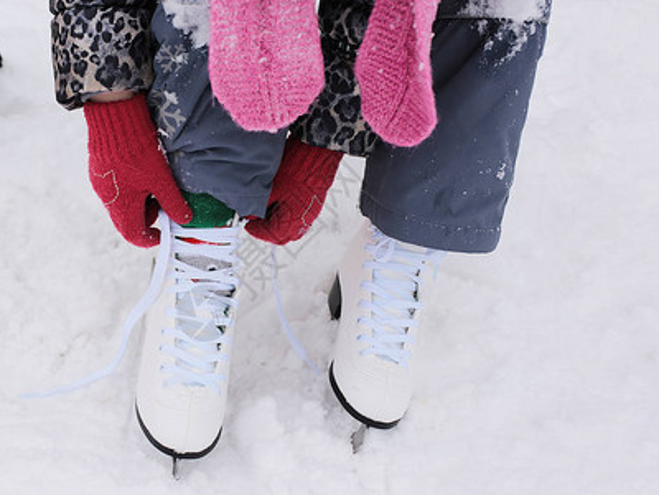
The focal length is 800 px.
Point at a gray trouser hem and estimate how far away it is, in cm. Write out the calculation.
Pixel: (429, 230)
Edge pixels: (359, 208), (495, 246)
Apparent size = sqrt((495 - 359)**2 + (246 - 208)**2) = 141 px
Real size ~ 14.4 cm
Depth = focal length * real size / apparent size = 800 * 14.4 / 141 = 81.7 cm
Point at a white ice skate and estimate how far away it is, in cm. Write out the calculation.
Pixel: (190, 344)
Edge pixels: (173, 459), (206, 228)
Apparent size = sqrt((206 - 173)**2 + (459 - 228)**2) = 233 px
Real size ~ 24.5 cm
Depth = focal length * real size / apparent size = 800 * 24.5 / 233 = 84.1 cm
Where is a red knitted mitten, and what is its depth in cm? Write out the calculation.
Pixel: (130, 169)
Edge pixels: (107, 103), (157, 243)
Apparent size = sqrt((157 - 107)**2 + (243 - 103)**2) = 149 px
Real size ~ 14.5 cm
Depth = focal length * real size / apparent size = 800 * 14.5 / 149 = 77.9 cm
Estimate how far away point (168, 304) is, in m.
0.856
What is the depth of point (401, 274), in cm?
88.4
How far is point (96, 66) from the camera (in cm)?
73.4
